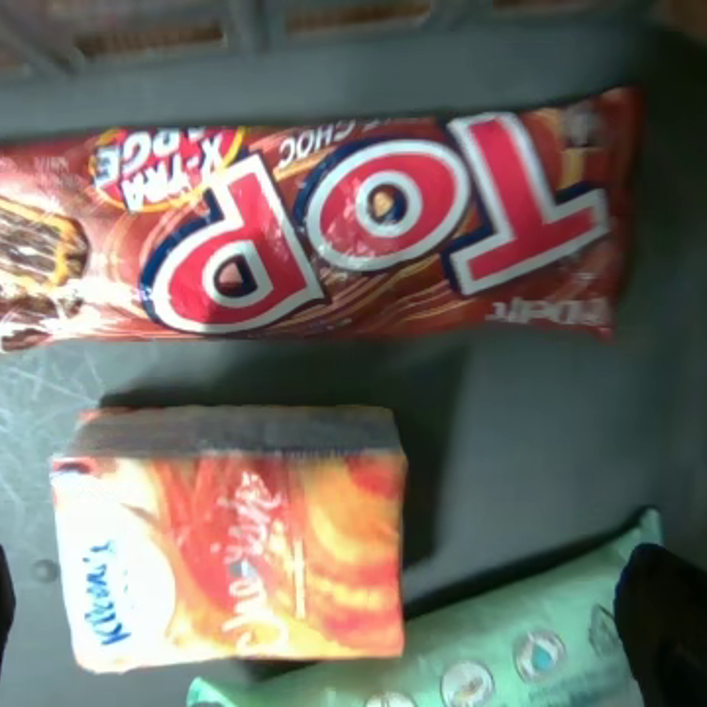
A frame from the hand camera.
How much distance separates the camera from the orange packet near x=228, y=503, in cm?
12.9 centimetres

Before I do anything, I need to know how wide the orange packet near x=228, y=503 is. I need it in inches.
2.7 inches

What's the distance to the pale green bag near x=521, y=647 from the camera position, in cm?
15.2 centimetres

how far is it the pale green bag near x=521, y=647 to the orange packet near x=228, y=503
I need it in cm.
8.1 centimetres

